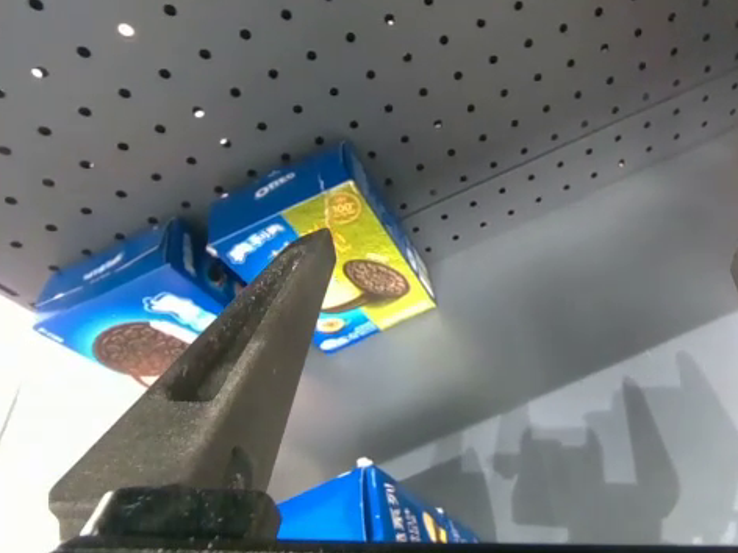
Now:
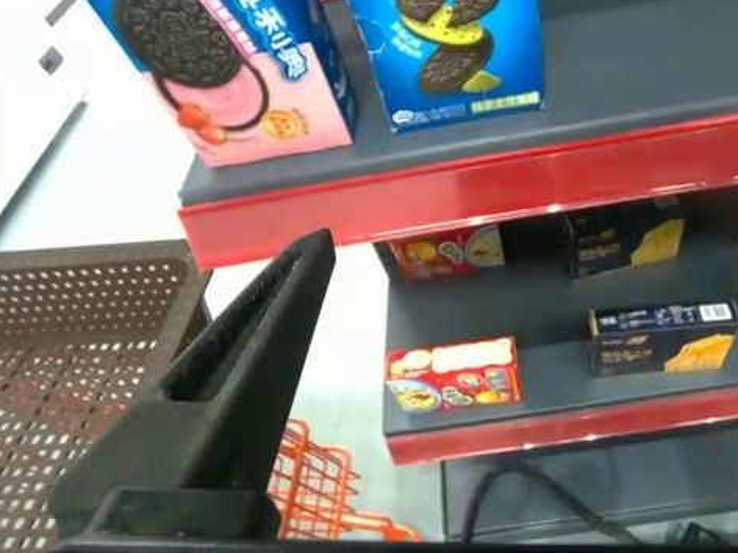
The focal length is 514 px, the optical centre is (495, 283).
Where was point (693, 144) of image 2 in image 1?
out of view
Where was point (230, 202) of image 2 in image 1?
out of view
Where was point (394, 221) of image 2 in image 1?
out of view
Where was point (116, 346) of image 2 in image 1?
out of view
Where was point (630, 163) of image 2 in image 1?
out of view
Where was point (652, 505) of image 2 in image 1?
out of view
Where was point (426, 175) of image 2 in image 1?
out of view
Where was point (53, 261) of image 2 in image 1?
out of view
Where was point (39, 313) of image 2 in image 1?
out of view
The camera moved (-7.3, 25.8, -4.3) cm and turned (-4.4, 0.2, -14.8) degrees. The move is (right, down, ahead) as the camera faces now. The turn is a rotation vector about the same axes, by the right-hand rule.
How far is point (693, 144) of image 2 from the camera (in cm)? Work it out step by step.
Same point in image 1: out of view, so can't triangulate
Depth ≈ 29.2 cm
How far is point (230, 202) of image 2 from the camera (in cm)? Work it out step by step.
Same point in image 1: out of view, so can't triangulate
Depth ≈ 30.3 cm
